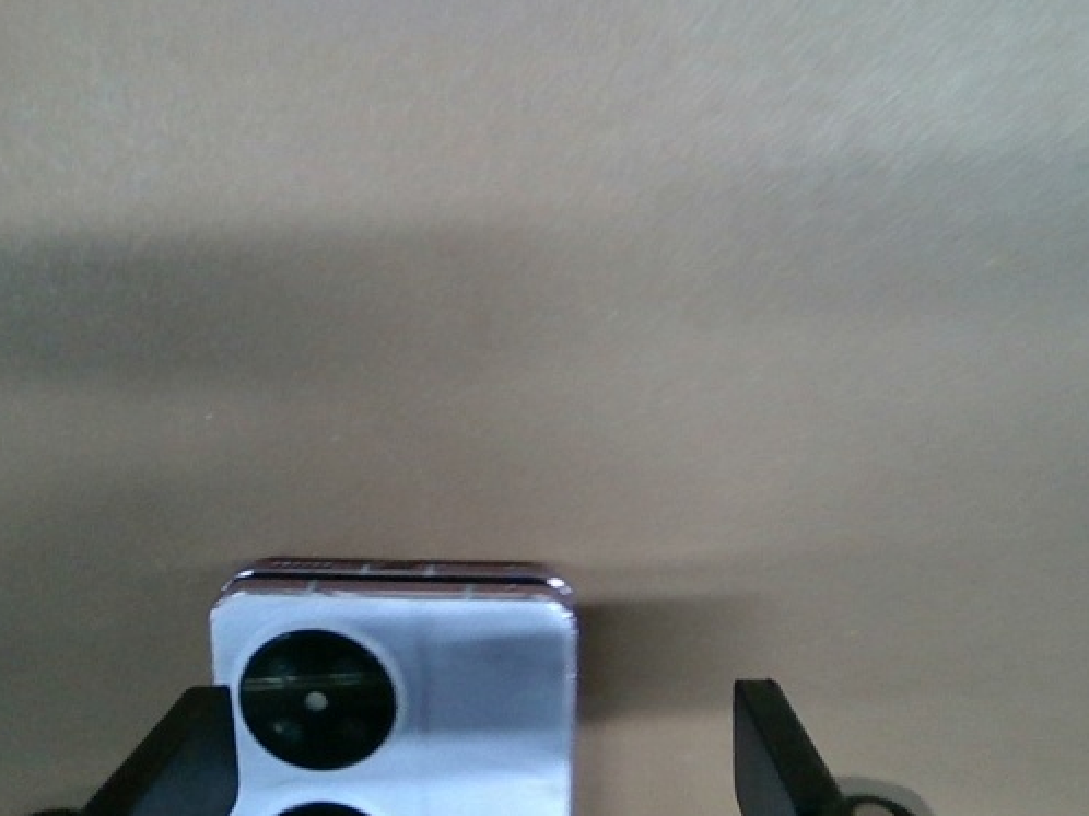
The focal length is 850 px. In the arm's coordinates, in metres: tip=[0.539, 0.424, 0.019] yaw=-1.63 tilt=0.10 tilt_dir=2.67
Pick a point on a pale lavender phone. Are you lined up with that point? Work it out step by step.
Pale lavender phone: at (399, 738)
Going straight down, the gripper lands at: (488, 676)
Gap right in the image ≈ -0.019 m
Gap up in the image ≈ -0.014 m
Image right, in the arm's axes = (cos(yaw), sin(yaw)) = (cos(-1.63), sin(-1.63)) = (-0.059, -0.998)
Image up, in the arm's axes = (-sin(yaw), cos(yaw)) = (0.998, -0.059)
Move = gap right · image right + gap up · image up = -0.019 · (-0.059, -0.998) + (-0.014) · (0.998, -0.059) = (-0.013, 0.020) m
New position = tip + move = (0.539, 0.424) + (-0.013, 0.020) = (0.526, 0.444) m
Distance to move = √((-0.013)² + 0.020²) = 0.024 m
Lined up (within 0.02 m)? 0.024 ≥ 0.02, so no
